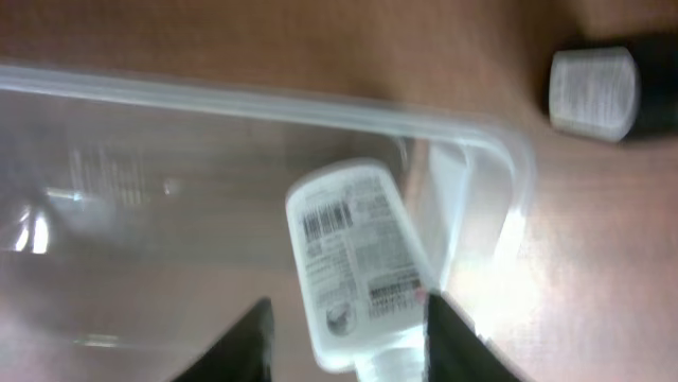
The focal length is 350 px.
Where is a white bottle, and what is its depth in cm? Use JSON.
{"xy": [366, 281], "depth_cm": 15.0}
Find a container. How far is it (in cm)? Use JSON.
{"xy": [152, 168], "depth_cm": 20.7}
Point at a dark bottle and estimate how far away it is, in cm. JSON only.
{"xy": [610, 94], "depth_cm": 15.3}
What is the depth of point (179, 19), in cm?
18.1
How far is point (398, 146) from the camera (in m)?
0.210
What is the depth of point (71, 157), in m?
0.203
